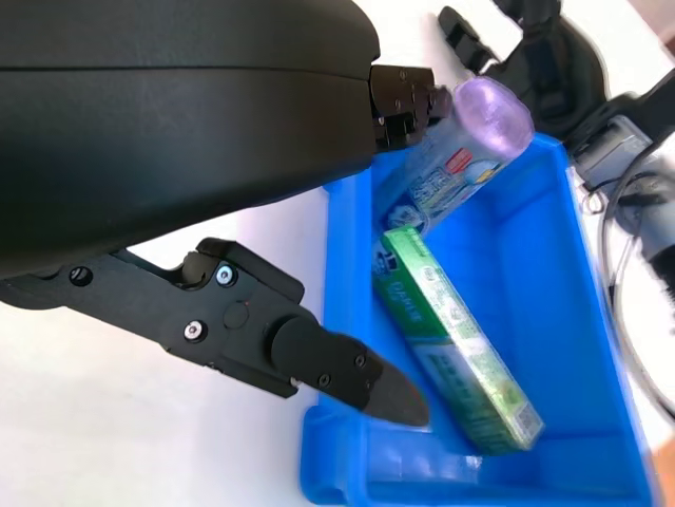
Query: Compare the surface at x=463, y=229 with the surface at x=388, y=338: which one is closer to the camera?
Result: surface at x=388, y=338
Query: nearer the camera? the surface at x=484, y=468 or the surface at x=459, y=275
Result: surface at x=484, y=468
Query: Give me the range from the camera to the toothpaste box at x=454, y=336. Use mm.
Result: 251
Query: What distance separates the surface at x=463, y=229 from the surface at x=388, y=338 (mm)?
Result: 126
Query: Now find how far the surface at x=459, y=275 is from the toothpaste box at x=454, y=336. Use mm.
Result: 89
